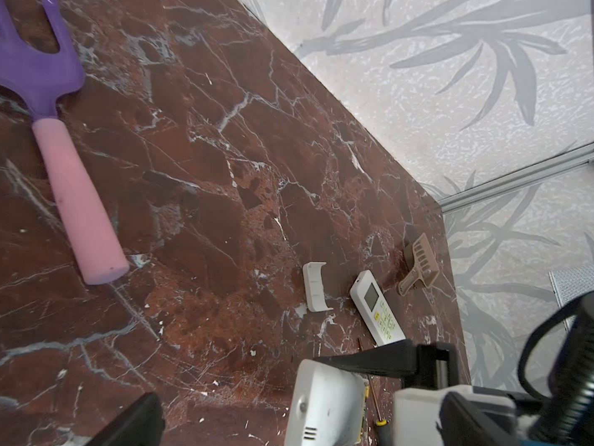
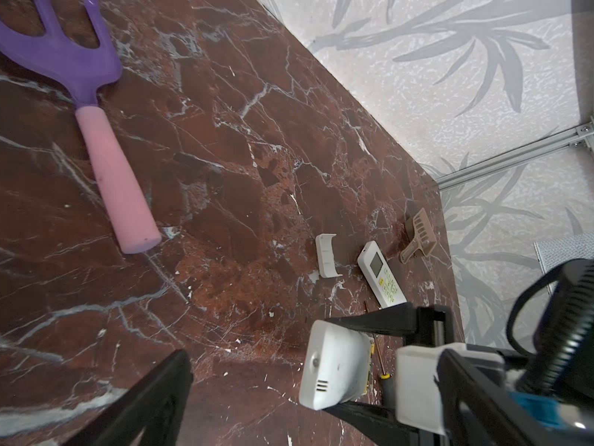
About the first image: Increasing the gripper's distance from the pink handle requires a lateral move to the right.
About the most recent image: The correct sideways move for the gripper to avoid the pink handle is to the right.
